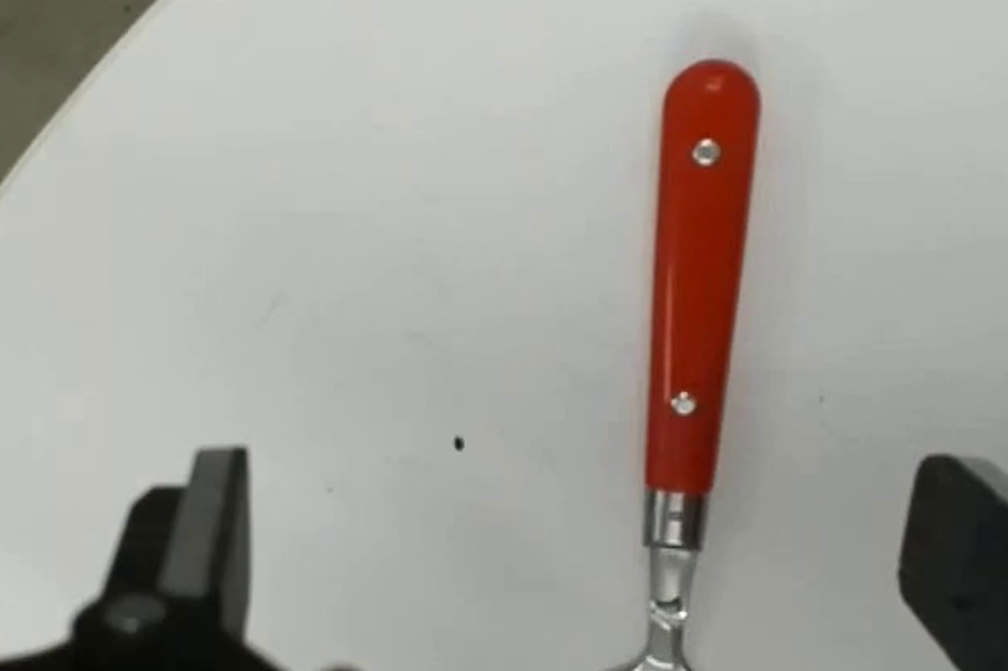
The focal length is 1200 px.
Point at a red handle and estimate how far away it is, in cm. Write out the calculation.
Location: (714, 104)
Edge pixels: (673, 490), (717, 59)
Size in the image = sqrt((717 - 673)**2 + (490 - 59)**2) = 433 px
True size ~ 8.7 cm
Distance from the camera = focal length * true size / size in the image = 1200 * 8.7 / 433 = 24.1 cm
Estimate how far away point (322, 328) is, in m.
0.277
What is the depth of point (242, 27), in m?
0.264
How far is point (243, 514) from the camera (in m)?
0.155
